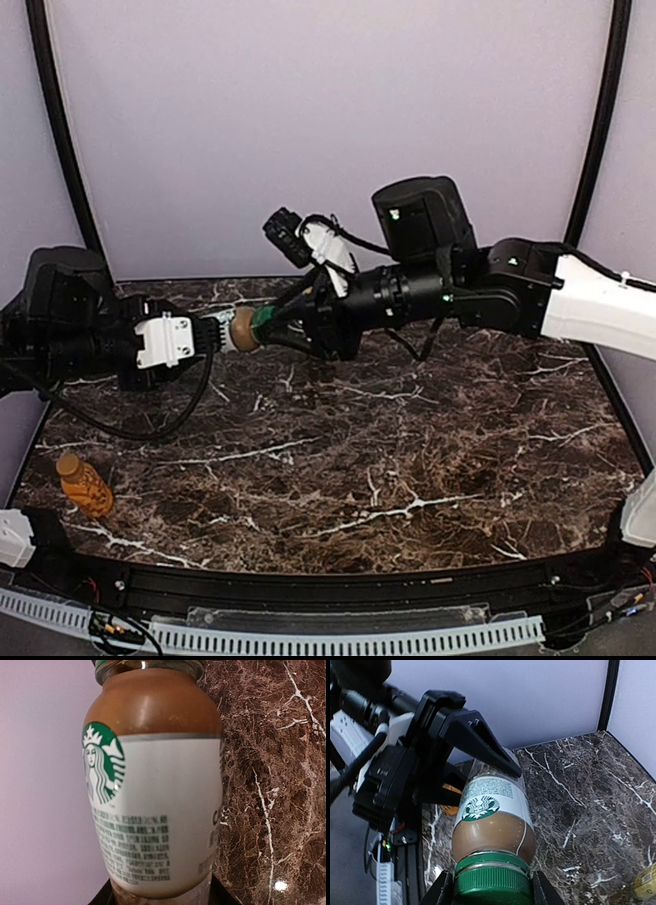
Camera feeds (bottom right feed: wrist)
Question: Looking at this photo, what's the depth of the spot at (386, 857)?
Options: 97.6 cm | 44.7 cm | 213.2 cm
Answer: 44.7 cm

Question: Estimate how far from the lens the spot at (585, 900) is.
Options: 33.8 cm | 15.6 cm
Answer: 33.8 cm

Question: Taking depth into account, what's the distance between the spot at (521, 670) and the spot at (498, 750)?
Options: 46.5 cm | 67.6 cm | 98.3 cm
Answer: 46.5 cm

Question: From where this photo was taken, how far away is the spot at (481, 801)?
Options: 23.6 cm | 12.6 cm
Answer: 12.6 cm

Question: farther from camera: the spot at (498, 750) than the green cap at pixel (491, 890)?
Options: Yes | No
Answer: Yes

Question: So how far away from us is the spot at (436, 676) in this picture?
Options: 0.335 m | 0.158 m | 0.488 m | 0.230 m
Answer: 0.488 m

